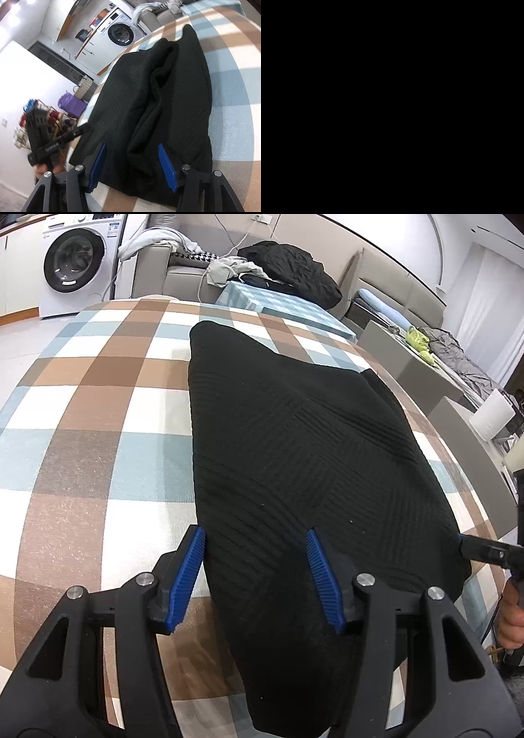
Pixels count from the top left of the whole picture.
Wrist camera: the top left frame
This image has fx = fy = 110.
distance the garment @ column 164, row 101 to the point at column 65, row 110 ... 170 centimeters
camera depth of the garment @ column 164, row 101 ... 17 centimeters
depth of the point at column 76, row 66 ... 273 centimeters
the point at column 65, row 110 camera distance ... 152 centimeters
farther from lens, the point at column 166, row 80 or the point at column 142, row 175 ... the point at column 166, row 80
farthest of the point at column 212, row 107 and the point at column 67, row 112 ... the point at column 67, row 112
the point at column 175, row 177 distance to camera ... 7 centimeters
